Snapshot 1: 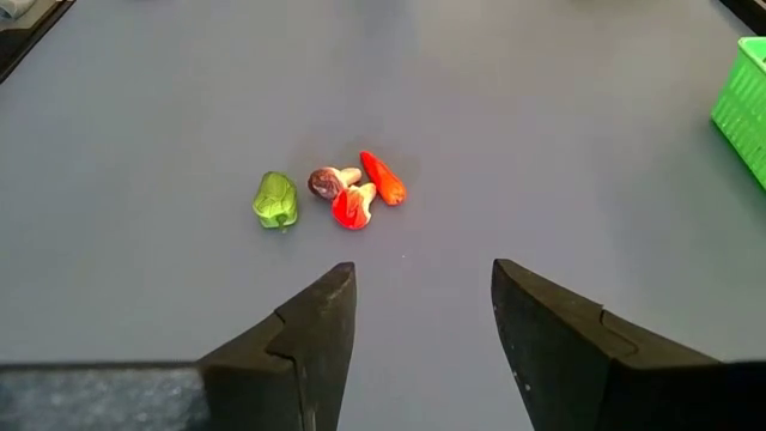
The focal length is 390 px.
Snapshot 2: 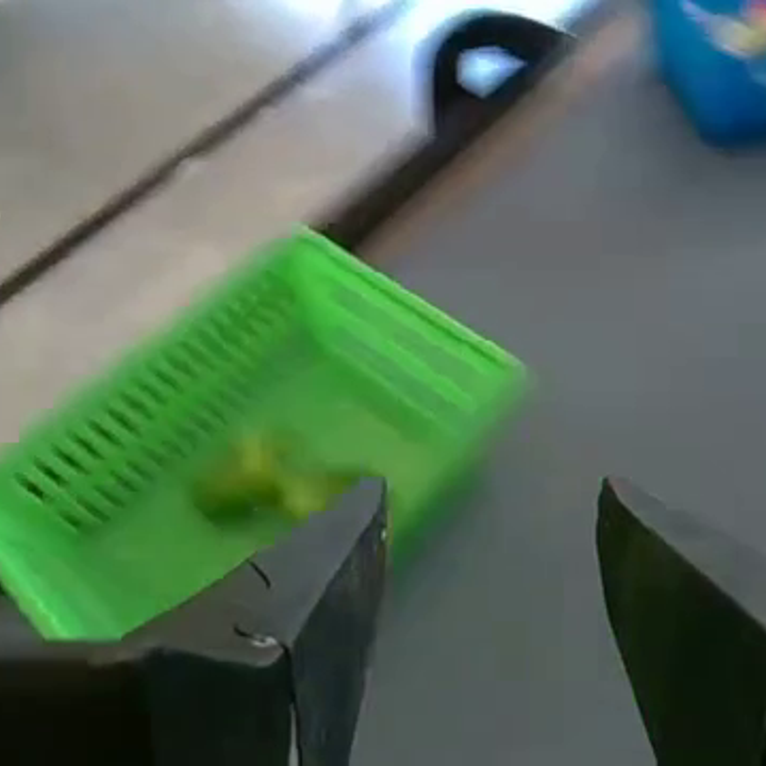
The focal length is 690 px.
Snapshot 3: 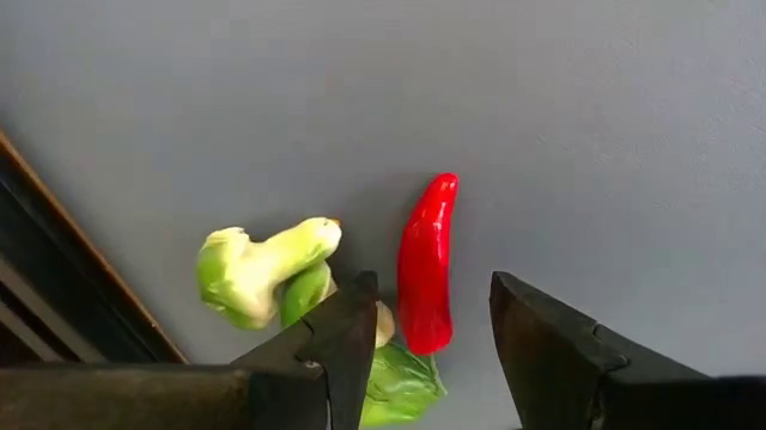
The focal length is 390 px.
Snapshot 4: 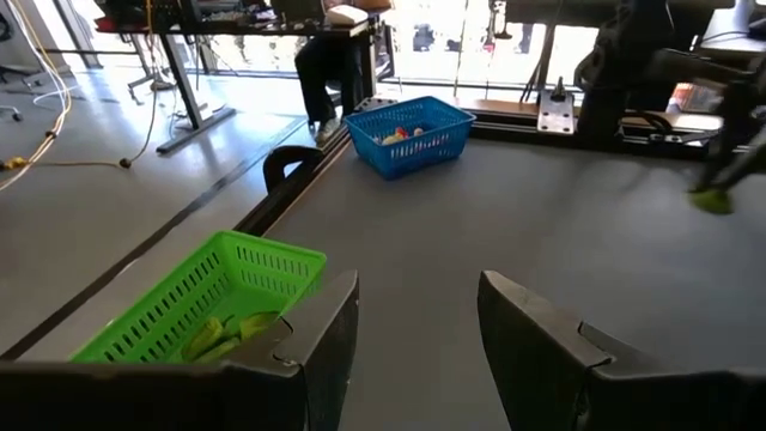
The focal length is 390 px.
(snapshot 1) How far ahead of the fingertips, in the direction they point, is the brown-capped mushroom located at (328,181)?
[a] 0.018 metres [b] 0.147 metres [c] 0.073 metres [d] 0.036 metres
[b]
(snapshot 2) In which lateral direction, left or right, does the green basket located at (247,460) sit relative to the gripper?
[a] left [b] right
[a]
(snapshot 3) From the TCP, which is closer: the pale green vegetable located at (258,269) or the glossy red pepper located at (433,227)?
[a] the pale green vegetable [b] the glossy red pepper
[b]
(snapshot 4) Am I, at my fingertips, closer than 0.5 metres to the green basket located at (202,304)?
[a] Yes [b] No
[a]
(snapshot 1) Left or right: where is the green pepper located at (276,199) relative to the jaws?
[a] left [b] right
[a]
